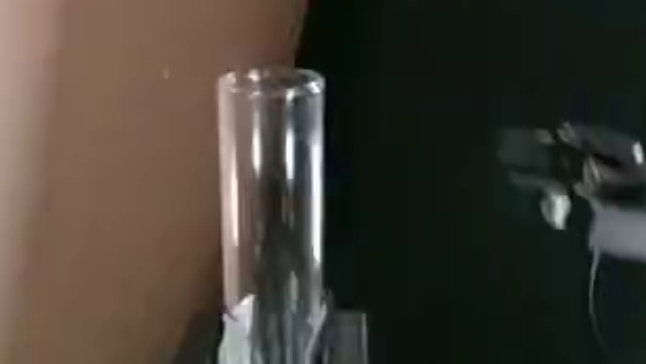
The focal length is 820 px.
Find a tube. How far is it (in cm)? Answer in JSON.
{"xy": [270, 110], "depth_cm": 14.2}
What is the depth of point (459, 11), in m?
1.340
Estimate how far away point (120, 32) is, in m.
0.748
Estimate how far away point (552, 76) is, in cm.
131.4
